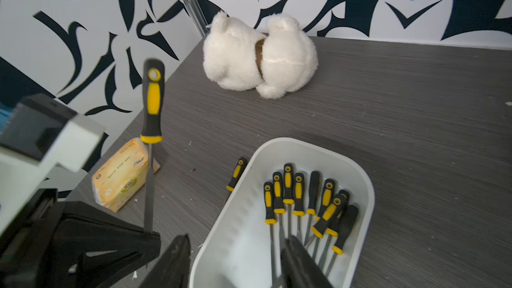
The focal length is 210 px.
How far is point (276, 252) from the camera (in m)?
0.300
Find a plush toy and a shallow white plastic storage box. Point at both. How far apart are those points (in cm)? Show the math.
Plush toy: at (271, 64), depth ≈ 39.2 cm
Shallow white plastic storage box: at (230, 277), depth ≈ 30.3 cm
Difference in the image plane ≈ 32.2 cm
Depth difference = 39.2 - 30.3 = 8.9 cm
Straight-line distance = √(difference in the image plane² + depth difference²) = √(32.2² + 8.9²) = 33.4 cm
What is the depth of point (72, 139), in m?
0.129
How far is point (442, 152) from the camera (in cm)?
29.7
